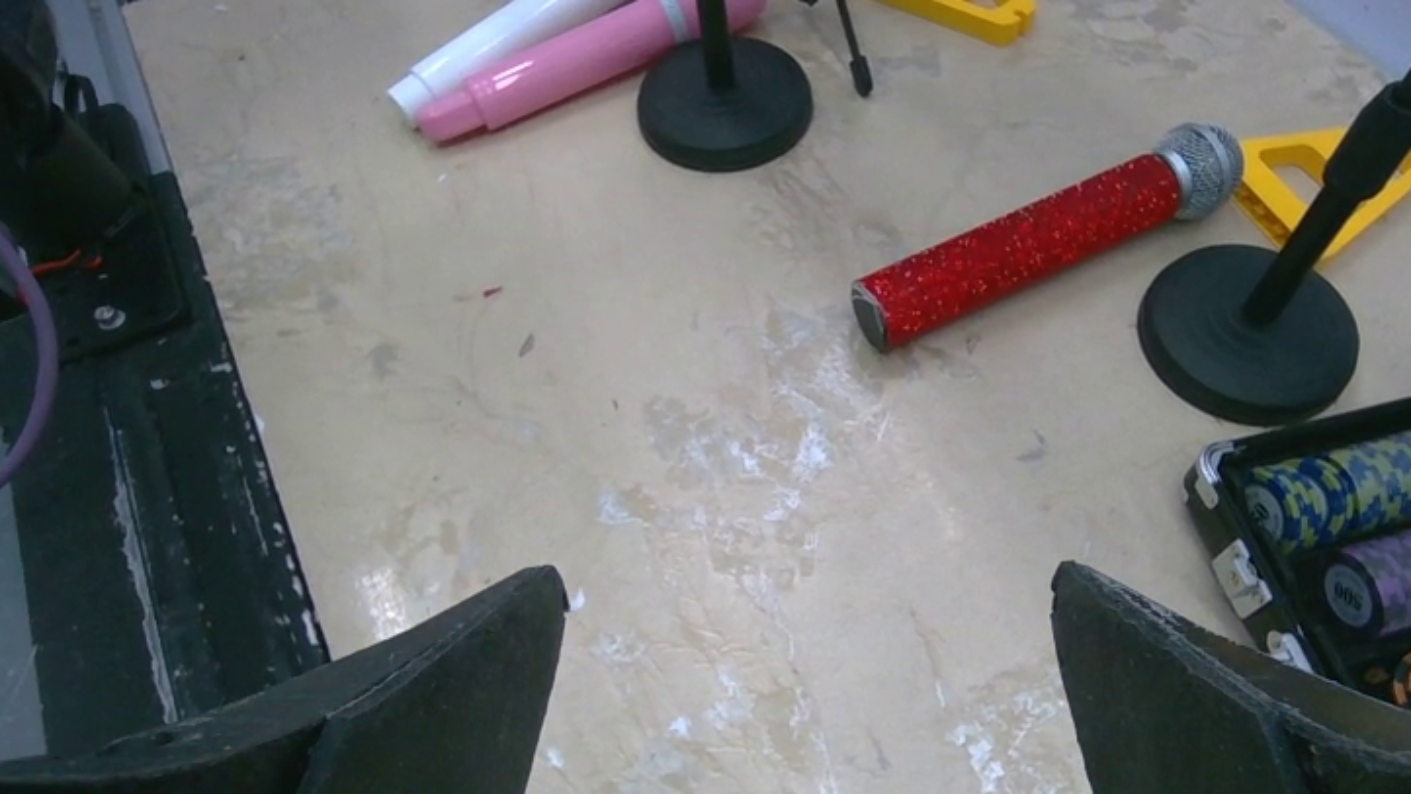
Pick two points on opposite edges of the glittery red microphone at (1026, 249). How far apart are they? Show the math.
Physical size ≈ 22.7 cm
Edges: (862, 328), (1239, 148)
Apparent size = √((1239 − 862)² + (328 − 148)²) = 418 px
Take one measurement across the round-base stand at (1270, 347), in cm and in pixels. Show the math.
Physical size ≈ 10.6 cm
Edges: (1150, 289), (1347, 384)
Apparent size = √((1347 − 1150)² + (384 − 289)²) = 219 px
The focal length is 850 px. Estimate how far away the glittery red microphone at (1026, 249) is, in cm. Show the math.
Depth = focal length × physical size ÷ apparent size = 850 × 22.7 ÷ 418 = 46.2 cm
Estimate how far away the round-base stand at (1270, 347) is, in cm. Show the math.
Depth = focal length × physical size ÷ apparent size = 850 × 10.6 ÷ 219 = 41.1 cm
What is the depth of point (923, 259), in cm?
43.4
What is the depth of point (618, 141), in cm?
52.7
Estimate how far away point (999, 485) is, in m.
0.412
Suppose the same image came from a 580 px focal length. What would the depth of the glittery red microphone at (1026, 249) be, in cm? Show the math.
Depth = focal length × physical size ÷ apparent size = 580 × 22.7 ÷ 418 = 31.5 cm
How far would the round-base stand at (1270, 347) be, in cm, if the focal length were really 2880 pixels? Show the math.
Depth = focal length × physical size ÷ apparent size = 2880 × 10.6 ÷ 219 = 139.4 cm
